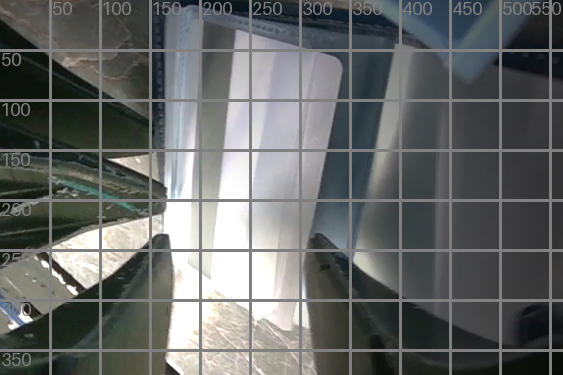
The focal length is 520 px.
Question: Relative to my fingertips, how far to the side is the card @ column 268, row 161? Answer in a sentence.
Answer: The horizontal offset in the image from the tool tip to the card @ column 268, row 161 is 0.8 centimeters to the right.

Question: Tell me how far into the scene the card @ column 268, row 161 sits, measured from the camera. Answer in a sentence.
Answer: Relative to the camera, the card @ column 268, row 161 sits at a depth of 15.1 centimeters.

